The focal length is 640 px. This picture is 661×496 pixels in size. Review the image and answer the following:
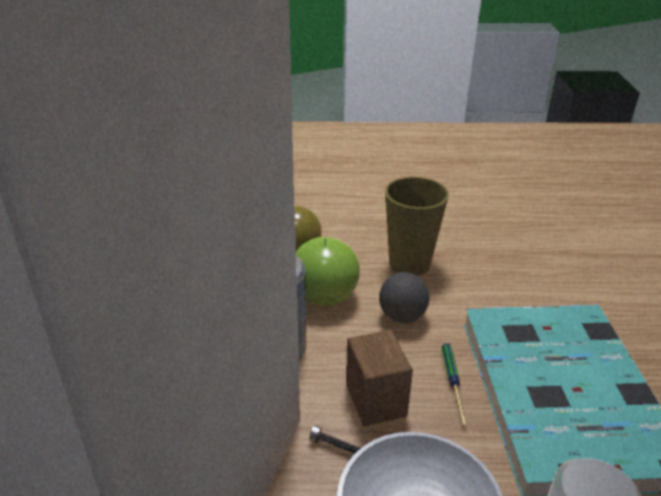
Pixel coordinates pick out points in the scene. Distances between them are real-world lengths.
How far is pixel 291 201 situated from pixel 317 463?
0.251 meters

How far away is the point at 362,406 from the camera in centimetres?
59.6

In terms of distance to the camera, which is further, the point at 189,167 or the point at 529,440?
the point at 529,440

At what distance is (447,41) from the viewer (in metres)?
1.722

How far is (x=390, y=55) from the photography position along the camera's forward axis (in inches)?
68.72

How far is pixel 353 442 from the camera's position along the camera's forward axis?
1.941 feet

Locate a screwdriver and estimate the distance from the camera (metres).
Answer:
(453, 375), 0.646 metres

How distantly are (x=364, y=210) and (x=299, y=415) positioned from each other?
0.388 m

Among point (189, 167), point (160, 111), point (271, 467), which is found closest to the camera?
point (160, 111)

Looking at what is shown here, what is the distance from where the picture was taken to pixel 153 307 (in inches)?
11.86

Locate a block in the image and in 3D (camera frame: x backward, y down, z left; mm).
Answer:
(378, 377), at (-571, 115, -43)

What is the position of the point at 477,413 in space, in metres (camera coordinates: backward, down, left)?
(-0.622, 0.159, -0.142)

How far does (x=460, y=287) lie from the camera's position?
778 mm

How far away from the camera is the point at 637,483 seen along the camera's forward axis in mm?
545

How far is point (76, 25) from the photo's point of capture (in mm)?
214

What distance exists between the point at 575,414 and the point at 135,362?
44.4 cm

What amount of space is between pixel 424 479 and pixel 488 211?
0.467 meters

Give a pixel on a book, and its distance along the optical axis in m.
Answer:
[573, 399], 0.606 m

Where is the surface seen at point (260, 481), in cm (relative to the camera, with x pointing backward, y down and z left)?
(-52.4, 19.1, 5.7)
